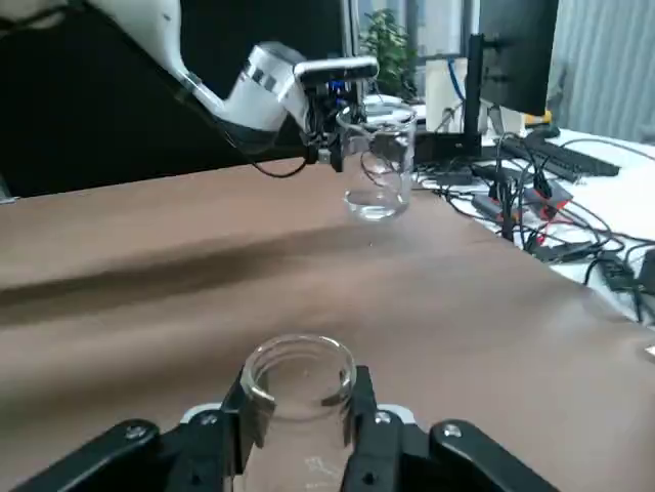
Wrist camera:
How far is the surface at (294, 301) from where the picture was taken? Roughly 55.3 cm from the viewpoint.
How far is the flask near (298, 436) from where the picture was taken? Roughly 13.2 cm from the viewpoint.
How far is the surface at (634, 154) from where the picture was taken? Roughly 99.9 cm from the viewpoint.
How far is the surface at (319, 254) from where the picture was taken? Roughly 68.1 cm from the viewpoint.
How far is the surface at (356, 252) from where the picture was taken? Roughly 67.3 cm from the viewpoint.
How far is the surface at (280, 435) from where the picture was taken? Roughly 13.2 cm from the viewpoint.
